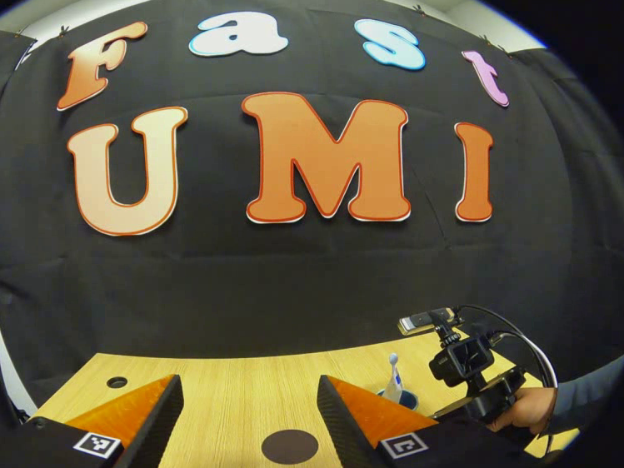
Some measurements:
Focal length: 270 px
Depth estimate for pixel (127, 443), please.
The estimated depth of pixel (127, 443) from the camera is 4.7 cm.

The coaster at pixel (290, 446) or pixel (342, 117): which one is nearer the camera?
Out of the coaster at pixel (290, 446) and pixel (342, 117), closest to the camera is the coaster at pixel (290, 446).

If you measured straight from pixel (365, 151) to the coaster at pixel (290, 446) with a ruler, what would you get?
The real-world distance between pixel (365, 151) and the coaster at pixel (290, 446) is approximately 60.2 cm.

Range to pixel (65, 196)?
From the lens, pixel (65, 196) is about 37.0 cm away.

Report the point-to-point distance between pixel (342, 117) and pixel (65, 196).
Going straight from pixel (342, 117) to pixel (65, 196) covers 59.4 cm.

Pixel (336, 136) to pixel (127, 443), how far?
Straight-line distance, pixel (336, 136) to pixel (127, 443): 53.4 cm.

How far off is pixel (286, 307) from whoever took this picture?
The estimated depth of pixel (286, 307) from the camera is 52.3 cm.

the depth at pixel (124, 385)?
The depth of pixel (124, 385) is 36.7 cm.

